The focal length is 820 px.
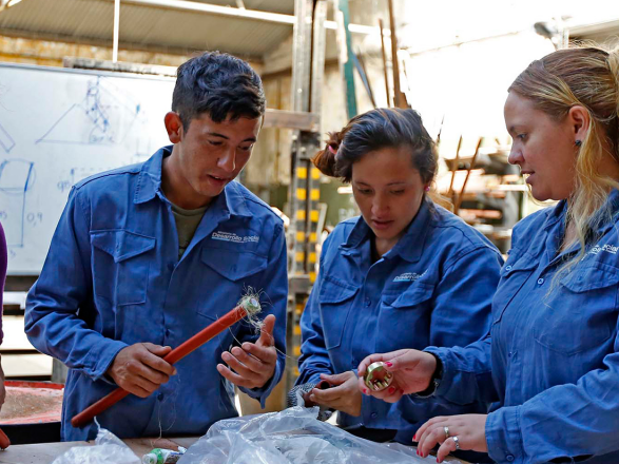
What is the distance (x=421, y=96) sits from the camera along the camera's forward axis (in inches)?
345

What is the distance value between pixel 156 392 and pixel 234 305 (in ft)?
0.86

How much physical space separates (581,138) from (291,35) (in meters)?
9.55

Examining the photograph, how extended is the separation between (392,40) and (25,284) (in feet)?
8.69

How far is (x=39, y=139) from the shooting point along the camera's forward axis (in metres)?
4.27

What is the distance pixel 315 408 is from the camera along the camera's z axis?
1826mm

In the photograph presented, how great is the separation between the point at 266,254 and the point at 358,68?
4.83 m

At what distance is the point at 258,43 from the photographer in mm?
10864

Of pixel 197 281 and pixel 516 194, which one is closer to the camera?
pixel 197 281

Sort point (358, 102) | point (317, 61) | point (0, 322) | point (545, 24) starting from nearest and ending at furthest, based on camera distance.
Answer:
point (0, 322), point (317, 61), point (545, 24), point (358, 102)

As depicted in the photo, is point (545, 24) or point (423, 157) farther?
point (545, 24)

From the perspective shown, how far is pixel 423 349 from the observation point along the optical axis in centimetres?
189

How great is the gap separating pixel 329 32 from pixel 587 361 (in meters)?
9.33

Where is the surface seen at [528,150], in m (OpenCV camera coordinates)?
(0.41, -0.15, 1.55)

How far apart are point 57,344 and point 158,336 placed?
0.72ft

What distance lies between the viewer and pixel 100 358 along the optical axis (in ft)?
5.50

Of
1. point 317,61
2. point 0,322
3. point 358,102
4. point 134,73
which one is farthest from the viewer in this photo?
point 358,102

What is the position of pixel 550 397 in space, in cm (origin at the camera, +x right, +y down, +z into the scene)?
(40, 28, 138)

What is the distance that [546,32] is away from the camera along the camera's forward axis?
734cm

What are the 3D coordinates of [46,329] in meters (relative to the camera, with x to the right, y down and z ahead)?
(-0.57, 0.21, 1.74)

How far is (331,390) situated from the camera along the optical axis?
1.81 metres

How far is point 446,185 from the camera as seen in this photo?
25.7ft

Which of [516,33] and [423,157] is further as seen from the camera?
[516,33]
